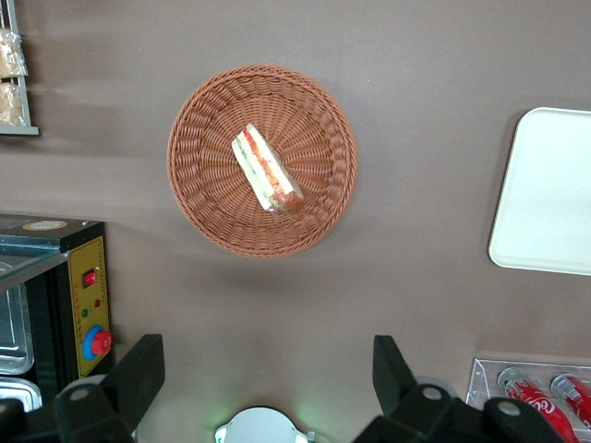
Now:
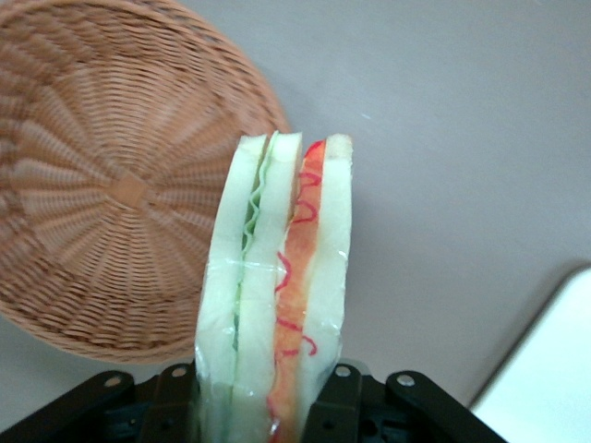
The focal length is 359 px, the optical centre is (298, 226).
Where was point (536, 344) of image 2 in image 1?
[515, 170]
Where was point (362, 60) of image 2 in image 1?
[356, 53]
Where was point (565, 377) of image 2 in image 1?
[542, 183]
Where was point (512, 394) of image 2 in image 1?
[515, 206]
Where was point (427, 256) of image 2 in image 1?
[430, 142]
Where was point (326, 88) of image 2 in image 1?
[342, 74]
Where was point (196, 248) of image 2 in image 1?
[304, 184]
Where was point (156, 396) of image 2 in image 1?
on the gripper
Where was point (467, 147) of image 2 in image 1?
[429, 74]
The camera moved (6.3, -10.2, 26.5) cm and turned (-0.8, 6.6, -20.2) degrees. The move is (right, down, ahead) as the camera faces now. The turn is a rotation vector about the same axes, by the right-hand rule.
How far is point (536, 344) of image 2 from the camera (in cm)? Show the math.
Same point in image 1: (515, 170)
Lens distortion: small
With the camera's turn undone = (515, 170) rotated by (0.8, -6.6, 20.2) degrees = (469, 235)
Disparity in y = 235 - 344 = -109 px
Pixels from centre = 235 - 226 = 9 px
Depth = (focal length × move down - pixels from centre × move ahead) / disparity = (359 × (-10.2) - 9 × 26.5) / (-109) = (-3661.8 - 238.5) / (-109) = -3900.3 / (-109) = 35.8 cm
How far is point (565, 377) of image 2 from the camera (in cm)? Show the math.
Same point in image 1: (542, 183)
Lens distortion: small
With the camera's turn undone = (542, 183) rotated by (0.8, -6.6, 20.2) degrees = (487, 255)
Disparity in y = 255 - 377 = -122 px
Pixels from centre = 255 - 226 = 29 px
Depth = (focal length × move down - pixels from centre × move ahead) / disparity = (359 × (-10.2) - 29 × 26.5) / (-122) = (-3661.8 - 768.5) / (-122) = -4430.3 / (-122) = 36.3 cm
